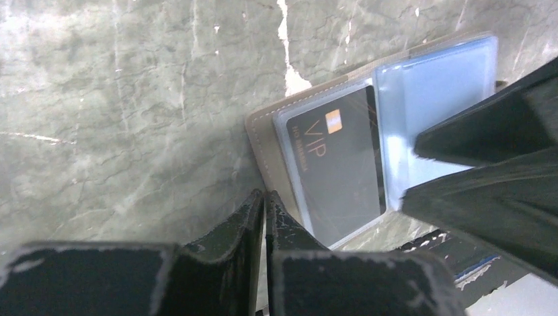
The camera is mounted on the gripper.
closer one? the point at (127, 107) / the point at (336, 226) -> the point at (127, 107)
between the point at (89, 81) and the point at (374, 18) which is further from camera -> the point at (374, 18)
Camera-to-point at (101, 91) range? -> about 10.9 centimetres
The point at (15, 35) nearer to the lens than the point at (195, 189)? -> yes
